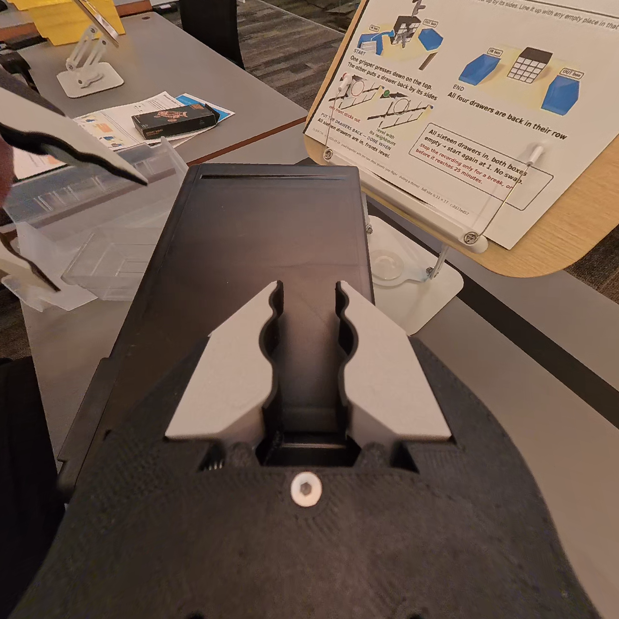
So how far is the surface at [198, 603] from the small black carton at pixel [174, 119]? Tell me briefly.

Estimated: 0.86 m.

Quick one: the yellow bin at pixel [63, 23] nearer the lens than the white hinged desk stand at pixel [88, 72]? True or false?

False.

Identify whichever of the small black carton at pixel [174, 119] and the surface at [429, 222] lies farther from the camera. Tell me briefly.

The small black carton at pixel [174, 119].

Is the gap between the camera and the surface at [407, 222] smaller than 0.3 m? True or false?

False.

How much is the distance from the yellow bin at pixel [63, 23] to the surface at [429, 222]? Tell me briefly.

roughly 1.59 m

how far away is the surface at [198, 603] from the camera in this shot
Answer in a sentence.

Its depth is about 0.04 m.

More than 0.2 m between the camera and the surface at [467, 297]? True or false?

True.

